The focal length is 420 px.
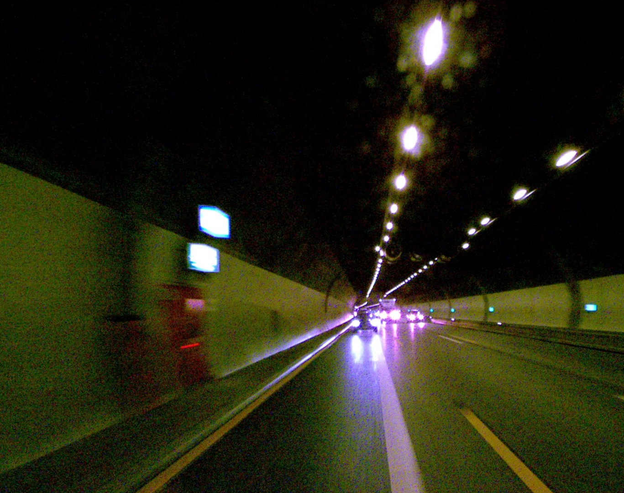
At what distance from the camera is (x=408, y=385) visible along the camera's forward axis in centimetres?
921

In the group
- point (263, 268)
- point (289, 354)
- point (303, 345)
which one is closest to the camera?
point (263, 268)

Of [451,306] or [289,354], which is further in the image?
[451,306]

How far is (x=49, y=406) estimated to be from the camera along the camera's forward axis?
498cm

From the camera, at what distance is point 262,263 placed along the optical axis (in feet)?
46.1

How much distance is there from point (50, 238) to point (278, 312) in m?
12.1

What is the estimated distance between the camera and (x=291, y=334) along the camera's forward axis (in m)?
18.8

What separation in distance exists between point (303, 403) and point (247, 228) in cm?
544

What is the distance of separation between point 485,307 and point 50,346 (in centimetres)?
4468

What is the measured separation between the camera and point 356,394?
26.2ft

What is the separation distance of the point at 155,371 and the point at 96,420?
171 cm

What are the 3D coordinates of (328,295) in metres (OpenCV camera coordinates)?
(1.58, 4.23, 35.64)

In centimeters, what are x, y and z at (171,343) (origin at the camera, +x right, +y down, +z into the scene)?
(-260, 185, 814)

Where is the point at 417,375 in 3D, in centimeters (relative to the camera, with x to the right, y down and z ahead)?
(291, 350, 1068)

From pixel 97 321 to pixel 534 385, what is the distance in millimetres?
8599

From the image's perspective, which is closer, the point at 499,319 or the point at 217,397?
the point at 217,397

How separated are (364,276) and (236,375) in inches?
2020

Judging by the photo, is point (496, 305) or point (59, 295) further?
point (496, 305)

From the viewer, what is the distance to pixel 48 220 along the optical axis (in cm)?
538

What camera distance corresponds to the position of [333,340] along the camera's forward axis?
2291 cm

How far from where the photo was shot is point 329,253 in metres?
24.5

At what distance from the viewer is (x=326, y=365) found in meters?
12.6

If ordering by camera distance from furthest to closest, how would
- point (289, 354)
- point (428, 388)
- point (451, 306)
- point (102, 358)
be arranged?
point (451, 306) > point (289, 354) > point (428, 388) > point (102, 358)
